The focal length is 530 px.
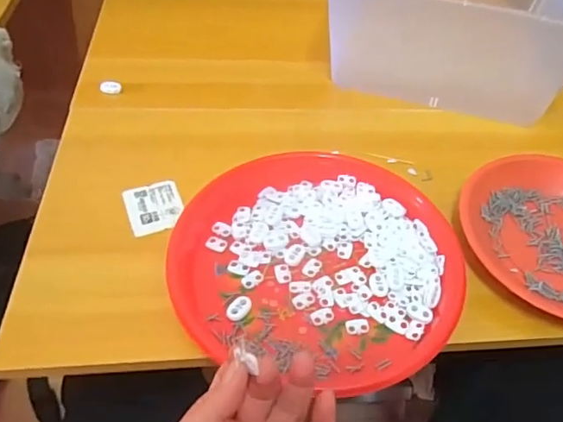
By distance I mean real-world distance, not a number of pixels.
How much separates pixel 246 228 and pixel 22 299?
0.616ft

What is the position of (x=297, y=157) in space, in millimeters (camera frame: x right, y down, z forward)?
(16, -53, 526)

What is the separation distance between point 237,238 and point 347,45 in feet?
0.828

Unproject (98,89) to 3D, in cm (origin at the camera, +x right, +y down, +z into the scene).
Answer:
(-19.6, -13.1, 58.9)

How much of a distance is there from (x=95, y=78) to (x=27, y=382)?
37.5 centimetres

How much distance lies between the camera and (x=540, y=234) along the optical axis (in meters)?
0.491

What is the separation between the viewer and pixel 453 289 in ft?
1.407

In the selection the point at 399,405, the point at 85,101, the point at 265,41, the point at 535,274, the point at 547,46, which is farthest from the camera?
the point at 399,405

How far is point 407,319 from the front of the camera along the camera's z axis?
42.6 cm

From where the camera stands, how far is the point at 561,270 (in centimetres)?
46.1

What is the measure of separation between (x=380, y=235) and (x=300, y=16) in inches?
12.79

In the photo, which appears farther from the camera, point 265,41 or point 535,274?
point 265,41

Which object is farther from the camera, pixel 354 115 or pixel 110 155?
pixel 354 115

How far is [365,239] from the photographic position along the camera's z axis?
0.474 m

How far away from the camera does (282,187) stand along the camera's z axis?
519 mm

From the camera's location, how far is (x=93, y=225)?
0.535 metres

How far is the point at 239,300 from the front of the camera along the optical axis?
0.428 m

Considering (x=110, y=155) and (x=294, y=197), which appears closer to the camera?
(x=294, y=197)

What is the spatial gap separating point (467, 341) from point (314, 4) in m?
0.429

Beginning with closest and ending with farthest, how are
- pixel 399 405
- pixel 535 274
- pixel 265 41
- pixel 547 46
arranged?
pixel 535 274 < pixel 547 46 < pixel 265 41 < pixel 399 405

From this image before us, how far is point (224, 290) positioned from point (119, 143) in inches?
9.40

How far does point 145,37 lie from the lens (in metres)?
0.623

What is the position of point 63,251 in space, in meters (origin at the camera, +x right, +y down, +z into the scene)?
(-0.196, 0.037, 0.497)
